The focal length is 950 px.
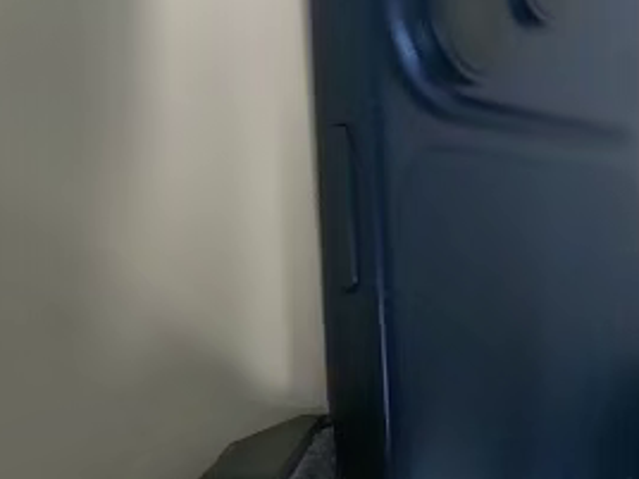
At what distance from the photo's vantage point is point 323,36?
106 mm

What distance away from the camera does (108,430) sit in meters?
0.081

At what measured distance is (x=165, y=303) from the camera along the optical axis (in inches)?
3.48

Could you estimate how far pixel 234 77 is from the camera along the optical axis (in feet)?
0.317

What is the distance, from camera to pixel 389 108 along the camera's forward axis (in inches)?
4.08

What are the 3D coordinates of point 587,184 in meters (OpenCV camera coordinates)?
(0.039, -0.008, 0.134)

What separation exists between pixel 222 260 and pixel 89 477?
0.082 feet

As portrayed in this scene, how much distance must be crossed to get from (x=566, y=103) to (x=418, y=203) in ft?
0.116

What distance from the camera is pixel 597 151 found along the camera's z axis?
13.7cm

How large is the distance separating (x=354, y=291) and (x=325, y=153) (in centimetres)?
1.6

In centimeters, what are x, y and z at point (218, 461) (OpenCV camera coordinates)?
(-1.0, 2.1, 9.0)

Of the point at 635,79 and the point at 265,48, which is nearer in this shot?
the point at 265,48

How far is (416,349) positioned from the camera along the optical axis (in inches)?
4.06

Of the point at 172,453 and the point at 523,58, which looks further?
the point at 523,58

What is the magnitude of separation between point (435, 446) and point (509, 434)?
0.050ft

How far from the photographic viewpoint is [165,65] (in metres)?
0.091

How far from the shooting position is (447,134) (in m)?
0.109

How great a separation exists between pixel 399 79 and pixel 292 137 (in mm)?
13

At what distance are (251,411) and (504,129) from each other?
0.158 ft

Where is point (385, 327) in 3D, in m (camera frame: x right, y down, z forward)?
(0.007, 0.010, 0.101)

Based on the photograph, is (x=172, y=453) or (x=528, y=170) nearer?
(x=172, y=453)
